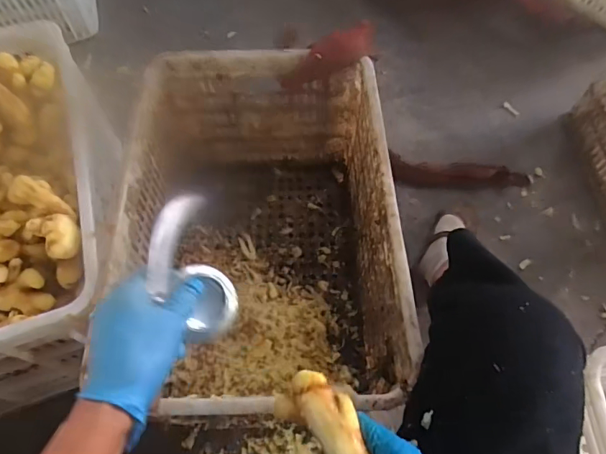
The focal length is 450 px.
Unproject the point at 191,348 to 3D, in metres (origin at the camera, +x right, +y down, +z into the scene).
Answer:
(-0.179, 0.194, 0.721)

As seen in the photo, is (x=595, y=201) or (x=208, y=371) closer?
(x=208, y=371)

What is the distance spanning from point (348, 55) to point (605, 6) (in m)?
0.83

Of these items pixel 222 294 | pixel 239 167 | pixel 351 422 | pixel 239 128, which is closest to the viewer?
pixel 351 422

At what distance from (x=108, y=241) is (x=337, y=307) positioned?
1.279 feet

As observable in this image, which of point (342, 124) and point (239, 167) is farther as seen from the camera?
point (239, 167)

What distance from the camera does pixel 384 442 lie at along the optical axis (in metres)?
0.31

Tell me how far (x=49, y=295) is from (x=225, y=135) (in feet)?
1.35

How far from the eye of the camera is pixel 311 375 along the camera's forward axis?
345 mm

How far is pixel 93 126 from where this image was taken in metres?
0.67

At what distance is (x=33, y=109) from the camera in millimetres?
665

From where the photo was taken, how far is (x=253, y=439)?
687mm

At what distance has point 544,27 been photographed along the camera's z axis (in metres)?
1.10

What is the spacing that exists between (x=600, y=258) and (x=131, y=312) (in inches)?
33.22

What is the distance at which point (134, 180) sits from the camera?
59.8 cm

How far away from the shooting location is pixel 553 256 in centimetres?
83.2

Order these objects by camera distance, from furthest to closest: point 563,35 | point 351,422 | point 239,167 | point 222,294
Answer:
point 563,35
point 239,167
point 222,294
point 351,422

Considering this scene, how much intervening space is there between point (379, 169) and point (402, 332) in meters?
0.22

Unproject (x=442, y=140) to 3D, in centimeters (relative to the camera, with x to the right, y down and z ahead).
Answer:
(29.3, -18.2, 93.5)

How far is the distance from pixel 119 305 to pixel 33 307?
0.30m

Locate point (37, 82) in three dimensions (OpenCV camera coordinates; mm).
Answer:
(-390, -213, 664)

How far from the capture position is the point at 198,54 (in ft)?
2.27

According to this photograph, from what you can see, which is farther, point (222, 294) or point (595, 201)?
point (595, 201)
